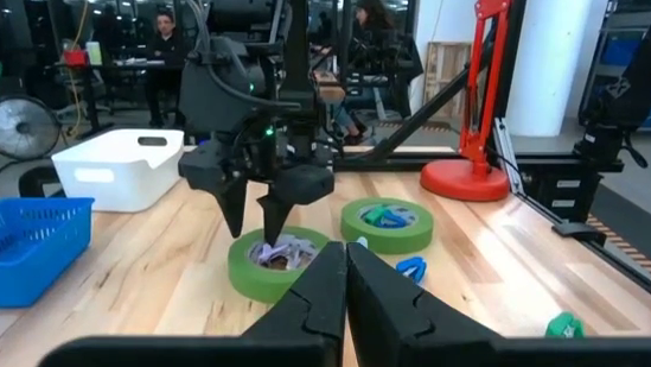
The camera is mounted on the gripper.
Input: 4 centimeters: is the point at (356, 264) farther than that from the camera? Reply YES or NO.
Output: YES.
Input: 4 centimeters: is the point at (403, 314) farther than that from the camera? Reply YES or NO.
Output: YES.
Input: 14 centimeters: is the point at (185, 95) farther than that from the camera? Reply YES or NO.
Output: YES.
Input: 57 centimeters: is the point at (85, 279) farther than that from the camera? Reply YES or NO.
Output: NO.
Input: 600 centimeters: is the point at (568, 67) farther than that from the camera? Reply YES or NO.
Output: NO.
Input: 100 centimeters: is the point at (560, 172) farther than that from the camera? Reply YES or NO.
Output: NO.
